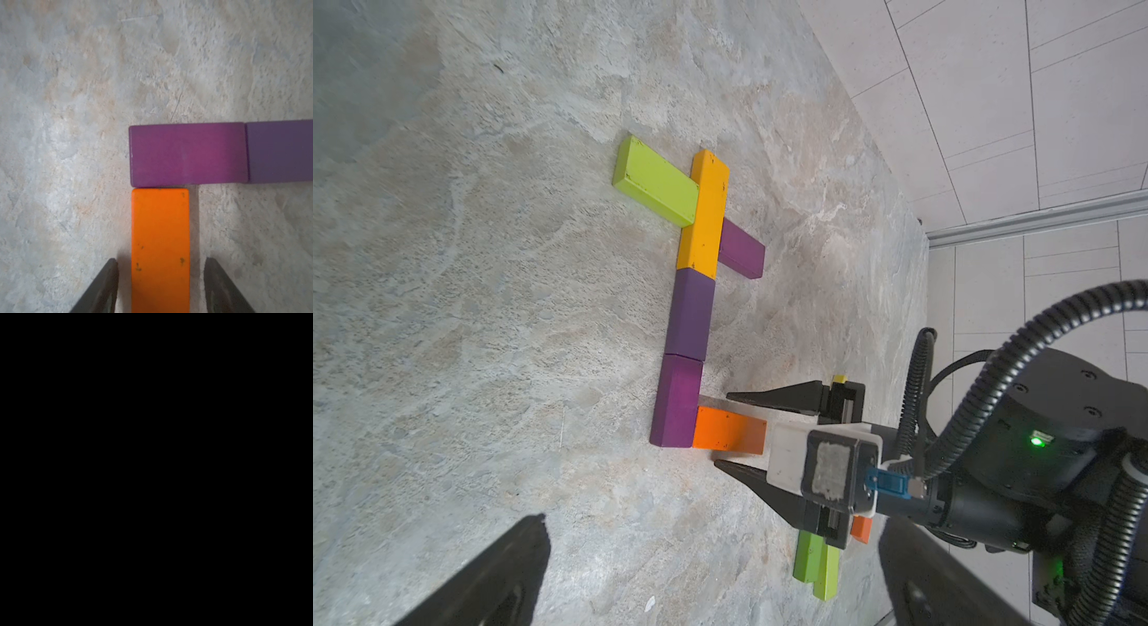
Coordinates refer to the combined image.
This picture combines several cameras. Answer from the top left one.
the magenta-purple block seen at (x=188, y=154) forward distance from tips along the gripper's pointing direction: 2.2 cm
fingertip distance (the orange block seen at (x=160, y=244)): 1.7 cm
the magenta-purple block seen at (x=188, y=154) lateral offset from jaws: right 1.4 cm
